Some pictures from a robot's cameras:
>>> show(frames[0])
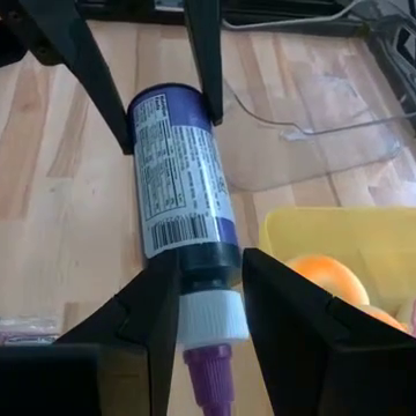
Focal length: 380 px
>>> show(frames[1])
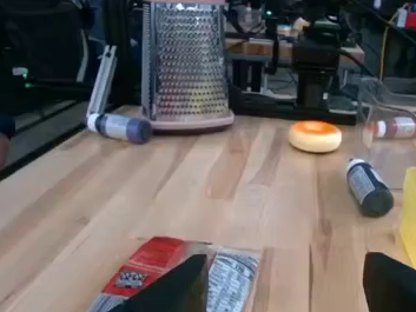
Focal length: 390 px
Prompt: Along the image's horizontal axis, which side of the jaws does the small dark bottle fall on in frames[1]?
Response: Right.

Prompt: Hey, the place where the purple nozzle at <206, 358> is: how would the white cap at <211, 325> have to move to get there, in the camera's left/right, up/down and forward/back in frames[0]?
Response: Left: 0 centimetres, down: 1 centimetre, back: 0 centimetres.

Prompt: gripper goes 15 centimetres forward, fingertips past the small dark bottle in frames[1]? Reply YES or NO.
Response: NO.

